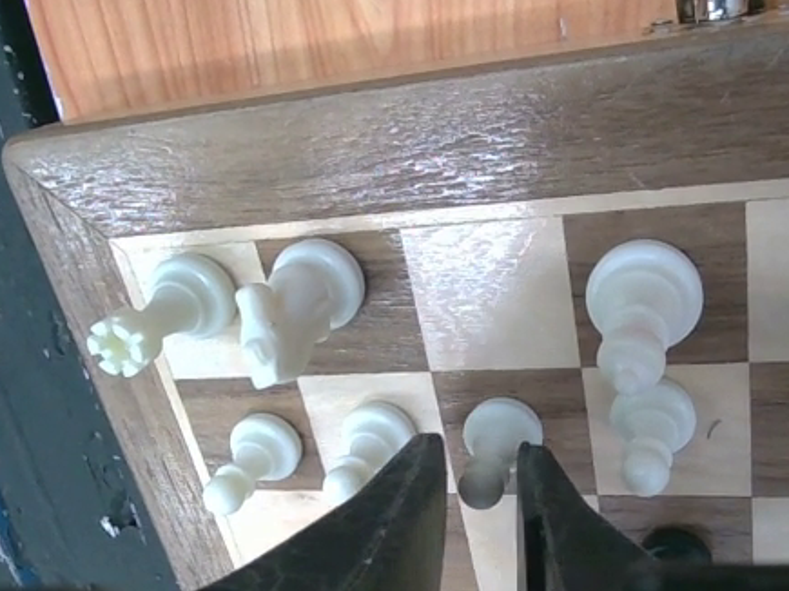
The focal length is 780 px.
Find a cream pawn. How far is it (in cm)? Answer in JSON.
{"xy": [496, 426], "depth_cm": 15.5}
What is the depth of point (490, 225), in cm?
13.9
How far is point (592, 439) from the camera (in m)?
0.154
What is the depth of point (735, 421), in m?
0.146
